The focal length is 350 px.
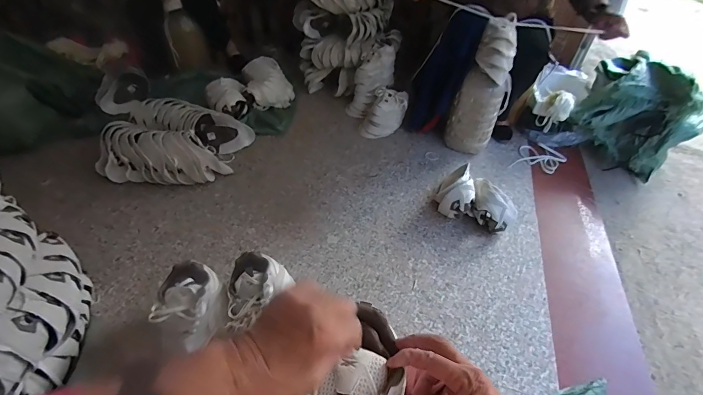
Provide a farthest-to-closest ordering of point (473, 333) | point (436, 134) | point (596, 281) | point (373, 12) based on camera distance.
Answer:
point (373, 12), point (436, 134), point (596, 281), point (473, 333)

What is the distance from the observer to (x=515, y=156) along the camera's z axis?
1466 millimetres

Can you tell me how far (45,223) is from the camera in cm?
101.8

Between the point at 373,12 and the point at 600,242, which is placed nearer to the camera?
the point at 600,242

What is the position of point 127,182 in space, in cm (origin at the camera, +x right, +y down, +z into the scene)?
(-76.7, -5.3, 119.1)

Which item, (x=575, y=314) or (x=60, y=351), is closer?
(x=60, y=351)

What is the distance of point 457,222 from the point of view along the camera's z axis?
115.9cm

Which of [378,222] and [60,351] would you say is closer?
[60,351]

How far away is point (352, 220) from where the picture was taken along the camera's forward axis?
3.735 ft

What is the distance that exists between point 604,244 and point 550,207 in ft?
0.686

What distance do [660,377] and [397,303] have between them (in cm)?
66.0

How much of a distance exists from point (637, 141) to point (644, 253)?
0.517 meters

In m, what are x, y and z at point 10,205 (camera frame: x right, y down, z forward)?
(-0.703, 0.017, 0.716)

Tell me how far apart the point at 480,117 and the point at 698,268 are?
876 mm

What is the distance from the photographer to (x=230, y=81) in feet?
5.063

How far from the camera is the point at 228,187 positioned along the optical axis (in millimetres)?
1220

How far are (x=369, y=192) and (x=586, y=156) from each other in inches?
40.20

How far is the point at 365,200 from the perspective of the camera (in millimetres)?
1212

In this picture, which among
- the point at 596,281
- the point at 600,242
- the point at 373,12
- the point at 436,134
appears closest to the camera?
the point at 596,281

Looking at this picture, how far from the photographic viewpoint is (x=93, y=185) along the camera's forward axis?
1.157 metres

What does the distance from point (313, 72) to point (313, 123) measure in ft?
1.293

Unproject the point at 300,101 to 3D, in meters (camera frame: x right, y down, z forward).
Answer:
(-0.250, -0.468, 1.689)

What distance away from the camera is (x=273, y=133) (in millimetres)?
1458
